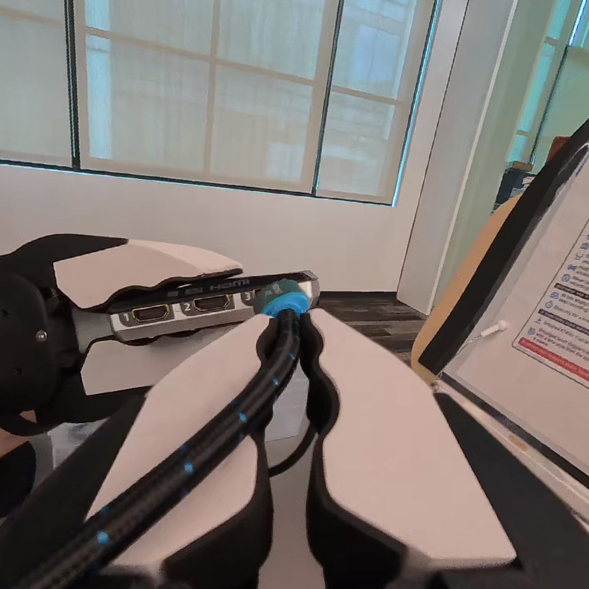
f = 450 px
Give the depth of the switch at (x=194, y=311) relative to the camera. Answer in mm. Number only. 196
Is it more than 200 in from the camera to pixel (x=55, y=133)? No.
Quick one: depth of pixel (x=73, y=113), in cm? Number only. 261.9
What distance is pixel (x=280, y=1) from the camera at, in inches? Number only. 115.0
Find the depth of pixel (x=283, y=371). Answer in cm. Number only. 10.3
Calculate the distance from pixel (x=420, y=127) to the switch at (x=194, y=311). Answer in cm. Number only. 366.1
